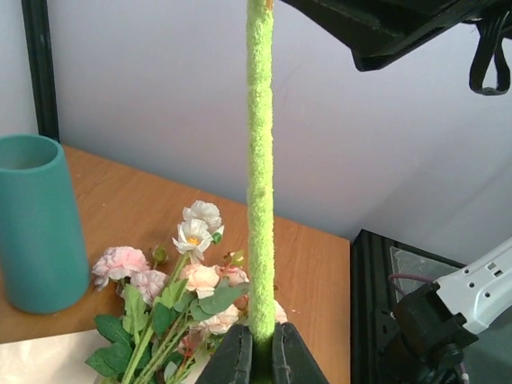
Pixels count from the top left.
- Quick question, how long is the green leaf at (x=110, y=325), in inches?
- about 1.9 in
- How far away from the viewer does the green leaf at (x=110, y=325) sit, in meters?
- about 0.405 m
